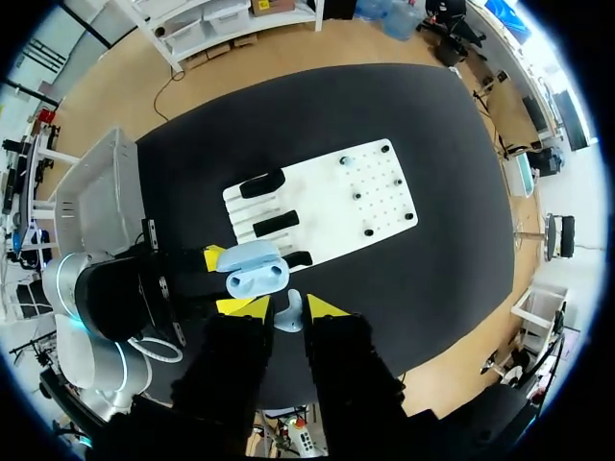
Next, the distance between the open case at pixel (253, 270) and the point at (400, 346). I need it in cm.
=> 36.6
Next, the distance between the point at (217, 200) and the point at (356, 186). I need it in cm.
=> 22.6
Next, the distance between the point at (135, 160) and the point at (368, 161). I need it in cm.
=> 45.1
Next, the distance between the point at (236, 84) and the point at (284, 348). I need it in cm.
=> 141.5
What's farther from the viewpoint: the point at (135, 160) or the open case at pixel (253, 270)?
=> point at (135, 160)
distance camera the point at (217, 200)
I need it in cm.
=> 31.9
